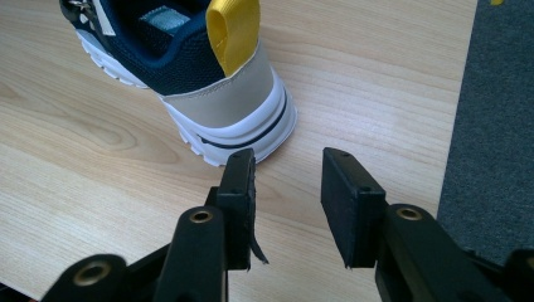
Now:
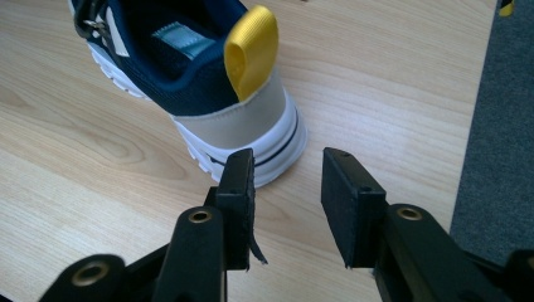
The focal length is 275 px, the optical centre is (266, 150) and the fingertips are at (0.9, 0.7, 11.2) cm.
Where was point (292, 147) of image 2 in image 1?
[282, 126]
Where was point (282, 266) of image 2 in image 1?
[275, 243]
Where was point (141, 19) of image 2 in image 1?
[129, 3]
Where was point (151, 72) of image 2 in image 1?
[138, 50]
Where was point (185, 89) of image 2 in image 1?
[171, 64]
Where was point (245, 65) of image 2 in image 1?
[227, 34]
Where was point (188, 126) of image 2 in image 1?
[177, 106]
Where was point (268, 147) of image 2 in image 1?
[257, 125]
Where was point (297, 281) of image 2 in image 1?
[291, 257]
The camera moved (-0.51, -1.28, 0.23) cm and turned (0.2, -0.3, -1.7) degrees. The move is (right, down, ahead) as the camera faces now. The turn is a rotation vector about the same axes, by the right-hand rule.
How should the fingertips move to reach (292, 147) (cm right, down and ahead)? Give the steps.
In image 1: (282, 126)
Lens distortion: small
Corrected for the turn = (282, 126) rotated by (-0.2, 0.3, 1.7) degrees = (284, 127)
Disparity in y = 127 − 147 = -20 px
Pixels from centre = 127 − 150 = -23 px
Depth = (focal length × move down − pixels from centre × move ahead) / disparity = (275 × (-1.28) − (-23) × 0.23) / (-20) = (-352 − (-5.29)) / (-20) = -346.71 / (-20) = 17.3 cm
Right of the camera = (x − centre x) × depth / focal length = (292 − 266) × 17.3 / 275 = 1.6 cm
Down from the camera = (y − centre y) × depth / focal length = (147 − 150) × 17.3 / 275 = -0.2 cm
From the fingertips = (right, down, depth) − fingertips = (1.6, -0.2, 17.3) − (0.9, 0.7, 11.2) = (0.7, -0.9, 6.1) cm
Between the fingers? no
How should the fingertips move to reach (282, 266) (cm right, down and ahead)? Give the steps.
In image 1: (275, 243)
Lens distortion: small
Corrected for the turn = (275, 243) rotated by (-0.2, 0.3, 1.7) degrees = (274, 244)
Disparity in y = 244 − 266 = -22 px
Pixels from centre = 244 − 150 = 94 px
Depth = (focal length × move down − pixels from centre × move ahead) / disparity = (275 × (-1.28) − 94 × 0.23) / (-22) = (-352 − 21.62) / (-22) = -373.62 / (-22) = 17.0 cm
Right of the camera = (x − centre x) × depth / focal length = (282 − 266) × 17.0 / 275 = 1.0 cm
Down from the camera = (y − centre y) × depth / focal length = (266 − 150) × 17.0 / 275 = 7.2 cm
From the fingertips = (right, down, depth) − fingertips = (1.0, 7.2, 17.0) − (0.9, 0.7, 11.2) = (0.1, 6.5, 5.8) cm
Between the fingers? no
